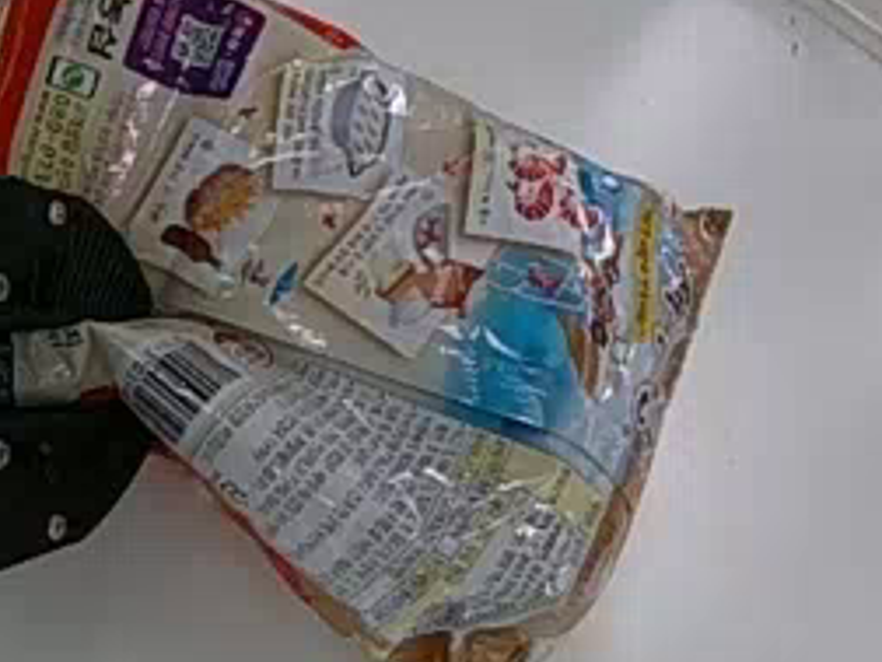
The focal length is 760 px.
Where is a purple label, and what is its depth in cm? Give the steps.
Position in the image: (197, 33)
Edges: (140, 17), (243, 61)
Apparent span = √((243 − 140)² + (61 − 17)²) = 112 px
Physical span ≈ 2.7 cm
Depth = focal length × physical span / apparent span = 760 × 2.7 / 112 = 18.3 cm
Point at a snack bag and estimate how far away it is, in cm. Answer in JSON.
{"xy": [243, 127], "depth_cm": 18.2}
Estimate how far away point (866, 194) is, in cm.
44.4
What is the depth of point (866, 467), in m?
0.327
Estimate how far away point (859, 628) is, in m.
0.282
